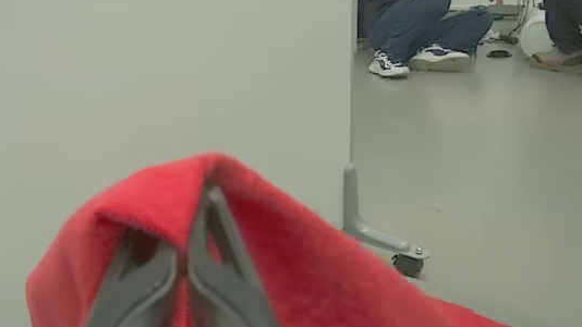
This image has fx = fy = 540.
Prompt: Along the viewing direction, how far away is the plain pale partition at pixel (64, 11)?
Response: 0.527 m

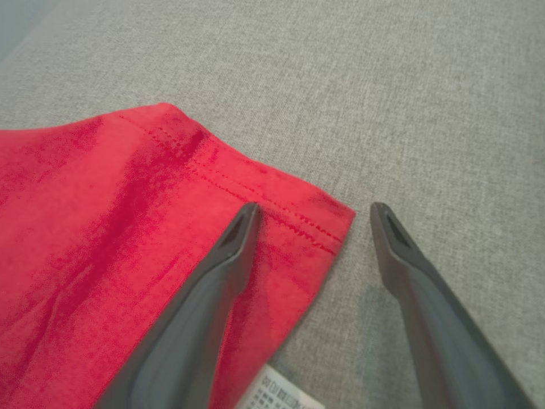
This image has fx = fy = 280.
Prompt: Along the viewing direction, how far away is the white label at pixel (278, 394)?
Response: 0.094 m

